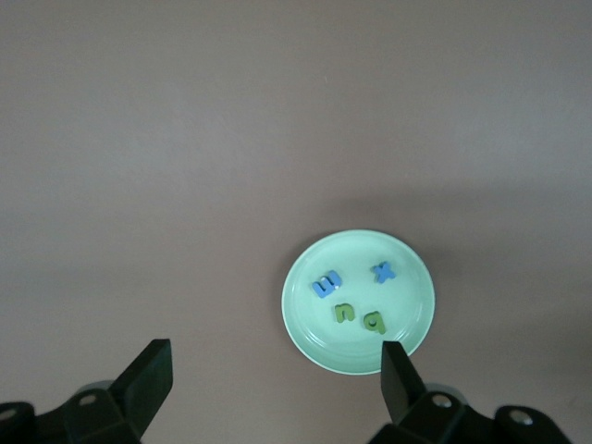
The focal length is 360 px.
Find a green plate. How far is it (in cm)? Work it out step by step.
Position in the image: (346, 347)
Edge pixels: (282, 302), (434, 302)
Apparent size = 434 - 282 = 152 px
Real size ≈ 20.0 cm
Depth = focal length * real size / apparent size = 360 * 20.0 / 152 = 47.4 cm
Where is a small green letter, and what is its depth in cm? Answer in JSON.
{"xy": [373, 319], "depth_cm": 49.5}
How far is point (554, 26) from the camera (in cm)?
43.7
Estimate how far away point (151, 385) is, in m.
0.13
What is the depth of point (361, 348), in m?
0.50
